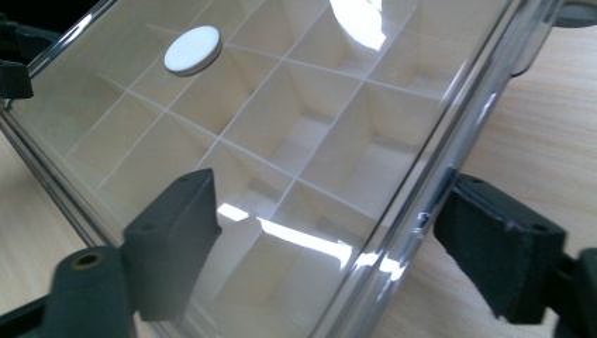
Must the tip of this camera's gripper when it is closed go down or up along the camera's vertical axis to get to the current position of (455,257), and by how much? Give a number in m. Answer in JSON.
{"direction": "down", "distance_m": 0.018}

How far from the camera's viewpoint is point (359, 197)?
0.18 m

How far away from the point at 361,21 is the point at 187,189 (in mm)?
181

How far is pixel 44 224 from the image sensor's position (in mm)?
269

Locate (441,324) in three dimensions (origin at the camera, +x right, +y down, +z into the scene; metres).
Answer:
(0.065, 0.071, 0.137)

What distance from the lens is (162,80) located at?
0.794 ft

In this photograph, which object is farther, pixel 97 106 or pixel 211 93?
pixel 97 106

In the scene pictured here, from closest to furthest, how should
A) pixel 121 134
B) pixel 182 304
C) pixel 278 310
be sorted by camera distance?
pixel 182 304 → pixel 278 310 → pixel 121 134

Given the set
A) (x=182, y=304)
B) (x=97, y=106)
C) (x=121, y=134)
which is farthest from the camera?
(x=97, y=106)

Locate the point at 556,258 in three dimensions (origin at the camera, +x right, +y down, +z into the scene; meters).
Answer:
(0.053, 0.018, 0.062)

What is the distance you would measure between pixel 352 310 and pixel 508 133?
0.15 m

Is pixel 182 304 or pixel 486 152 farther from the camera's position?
pixel 486 152

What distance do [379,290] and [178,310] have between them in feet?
0.16

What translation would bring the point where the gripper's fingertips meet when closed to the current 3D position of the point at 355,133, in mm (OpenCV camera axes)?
(23, -26, 58)

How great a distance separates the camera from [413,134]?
0.565ft

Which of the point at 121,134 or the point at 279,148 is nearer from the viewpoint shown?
the point at 279,148

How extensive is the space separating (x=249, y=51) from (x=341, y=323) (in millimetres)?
178

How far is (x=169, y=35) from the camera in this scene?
26.2 cm

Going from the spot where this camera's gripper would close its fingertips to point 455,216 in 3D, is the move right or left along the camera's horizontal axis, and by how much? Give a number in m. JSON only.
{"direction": "right", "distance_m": 0.034}

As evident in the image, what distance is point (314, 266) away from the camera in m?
0.17

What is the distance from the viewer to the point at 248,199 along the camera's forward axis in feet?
0.66

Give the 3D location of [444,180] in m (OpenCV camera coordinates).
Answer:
(0.037, 0.003, 0.078)

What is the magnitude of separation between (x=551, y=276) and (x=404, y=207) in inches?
1.31

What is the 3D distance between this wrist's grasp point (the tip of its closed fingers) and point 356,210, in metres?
0.02

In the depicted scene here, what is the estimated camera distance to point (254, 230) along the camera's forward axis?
0.625 ft

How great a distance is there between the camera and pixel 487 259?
72mm

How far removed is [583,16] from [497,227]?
22.5 cm
